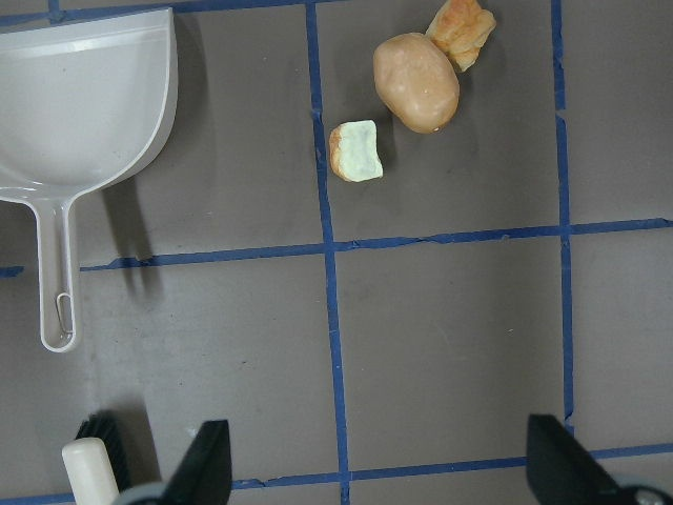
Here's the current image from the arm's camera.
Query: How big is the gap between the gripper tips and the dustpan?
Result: Something like 446 mm.
